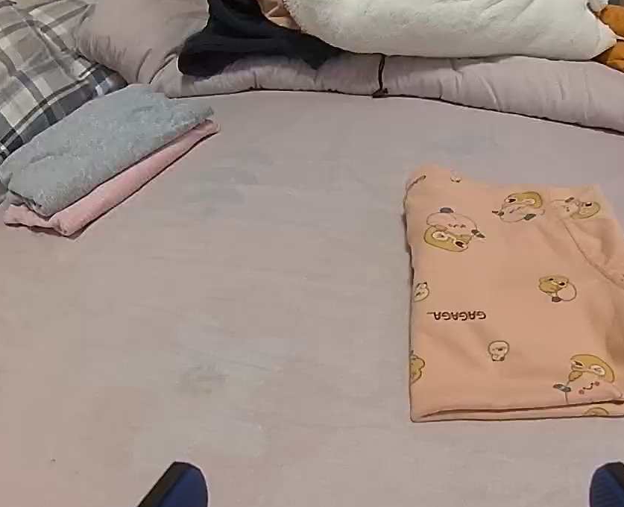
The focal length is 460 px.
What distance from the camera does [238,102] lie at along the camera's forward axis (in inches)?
27.95

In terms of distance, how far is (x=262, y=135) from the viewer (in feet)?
1.96

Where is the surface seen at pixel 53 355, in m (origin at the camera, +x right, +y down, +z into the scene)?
(-0.218, 0.071, 0.333)

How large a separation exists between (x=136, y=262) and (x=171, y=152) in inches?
7.77

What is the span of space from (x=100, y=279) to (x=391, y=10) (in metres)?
0.48

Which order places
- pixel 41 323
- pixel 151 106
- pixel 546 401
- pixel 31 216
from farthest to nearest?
pixel 151 106 > pixel 31 216 > pixel 41 323 > pixel 546 401

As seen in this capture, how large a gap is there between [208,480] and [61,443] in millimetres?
120

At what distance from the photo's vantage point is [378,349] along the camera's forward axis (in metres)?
0.30

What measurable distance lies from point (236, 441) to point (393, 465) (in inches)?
3.69

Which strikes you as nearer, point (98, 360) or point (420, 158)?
point (98, 360)

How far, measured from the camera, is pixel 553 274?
0.29m

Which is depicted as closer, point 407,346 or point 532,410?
point 532,410

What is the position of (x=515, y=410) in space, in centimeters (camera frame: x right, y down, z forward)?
(11.9, 9.1, 24.2)

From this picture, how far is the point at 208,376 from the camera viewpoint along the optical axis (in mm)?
297

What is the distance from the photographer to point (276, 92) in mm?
727

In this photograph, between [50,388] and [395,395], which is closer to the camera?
[395,395]

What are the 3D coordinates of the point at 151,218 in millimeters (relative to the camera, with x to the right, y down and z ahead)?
(-170, -41, 468)

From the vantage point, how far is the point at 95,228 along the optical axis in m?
0.47

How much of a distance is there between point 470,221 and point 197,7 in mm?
753

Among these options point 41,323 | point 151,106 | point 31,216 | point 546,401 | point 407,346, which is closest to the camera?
point 546,401

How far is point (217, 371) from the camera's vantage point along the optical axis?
0.982ft

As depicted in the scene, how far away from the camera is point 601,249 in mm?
293

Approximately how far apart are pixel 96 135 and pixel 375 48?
39.3cm
